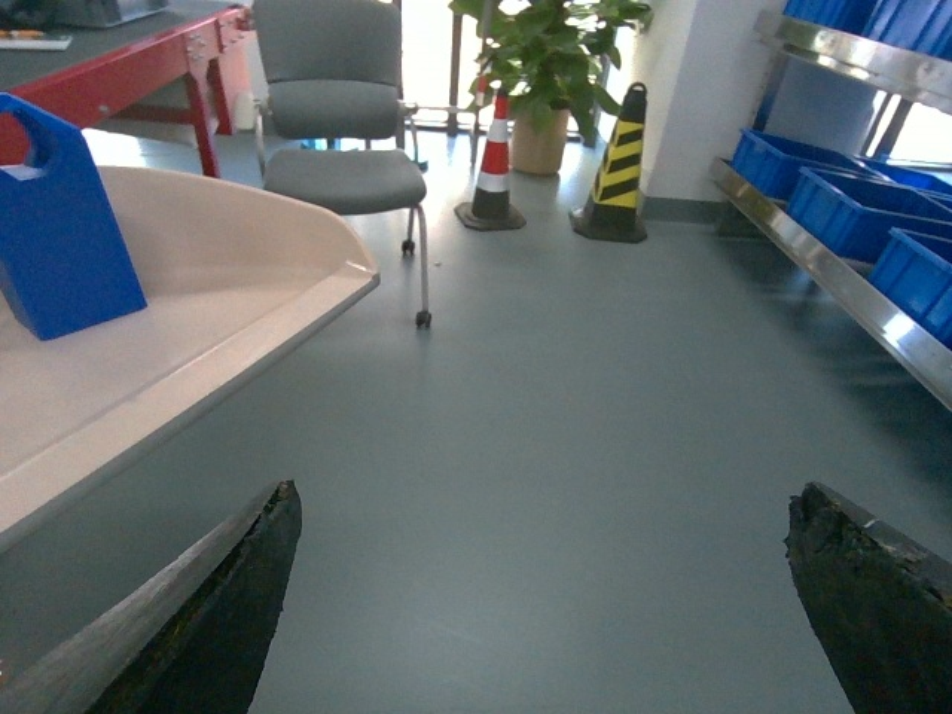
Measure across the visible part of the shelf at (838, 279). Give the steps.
Actual size ≈ 10.0 cm
Endpoints: (827, 292), (852, 265)
Size in pixels = √((852 - 827)² + (292 - 265)²) = 37 px
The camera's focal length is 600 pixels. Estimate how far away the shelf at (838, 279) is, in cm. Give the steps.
Distance from the camera = focal length · actual size / size in pixels = 600 · 10.0 / 37 = 162.2 cm
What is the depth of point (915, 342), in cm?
145.9
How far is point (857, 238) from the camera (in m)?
1.749
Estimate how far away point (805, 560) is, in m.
0.092
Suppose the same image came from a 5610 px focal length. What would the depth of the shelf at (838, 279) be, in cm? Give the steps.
Distance from the camera = focal length · actual size / size in pixels = 5610 · 10.0 / 37 = 1516.2 cm
